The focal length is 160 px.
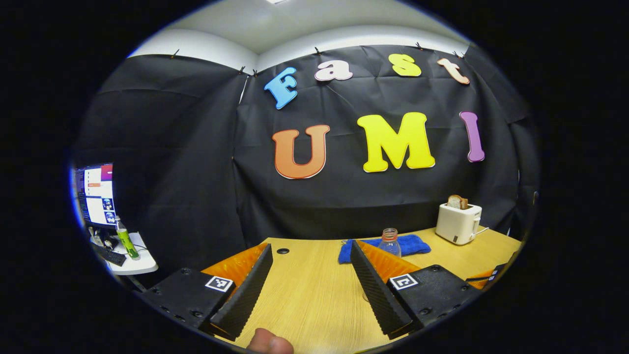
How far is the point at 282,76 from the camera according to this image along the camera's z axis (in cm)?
82.3

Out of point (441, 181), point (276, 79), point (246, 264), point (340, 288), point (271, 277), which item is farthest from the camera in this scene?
point (276, 79)

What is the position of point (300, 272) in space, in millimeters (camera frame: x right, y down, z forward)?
(-39, 324, 409)

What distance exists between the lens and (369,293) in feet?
0.26

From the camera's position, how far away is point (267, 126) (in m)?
0.82

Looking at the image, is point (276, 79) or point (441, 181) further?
point (276, 79)

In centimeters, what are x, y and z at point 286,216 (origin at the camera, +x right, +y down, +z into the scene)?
(-12.8, 19.4, 72.1)

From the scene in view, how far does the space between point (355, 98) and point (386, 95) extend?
0.16 metres

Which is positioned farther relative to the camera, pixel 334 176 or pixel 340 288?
pixel 334 176

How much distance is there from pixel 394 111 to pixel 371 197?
0.47 meters

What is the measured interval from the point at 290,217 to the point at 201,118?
0.78 meters

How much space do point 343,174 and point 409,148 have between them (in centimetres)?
32.9

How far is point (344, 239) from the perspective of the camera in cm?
65.7

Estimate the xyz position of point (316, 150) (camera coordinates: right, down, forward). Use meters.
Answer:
(0.014, -0.153, 0.707)

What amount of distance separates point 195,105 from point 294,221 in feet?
2.99

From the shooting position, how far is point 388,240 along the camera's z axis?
252 mm

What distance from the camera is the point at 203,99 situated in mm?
635

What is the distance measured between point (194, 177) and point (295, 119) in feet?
2.03

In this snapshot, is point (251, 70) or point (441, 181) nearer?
point (441, 181)

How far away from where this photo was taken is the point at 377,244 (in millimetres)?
505

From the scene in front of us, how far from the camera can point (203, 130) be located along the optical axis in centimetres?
65.3

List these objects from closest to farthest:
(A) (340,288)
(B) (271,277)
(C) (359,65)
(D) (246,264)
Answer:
(D) (246,264) < (A) (340,288) < (B) (271,277) < (C) (359,65)

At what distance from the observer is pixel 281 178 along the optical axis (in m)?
0.74
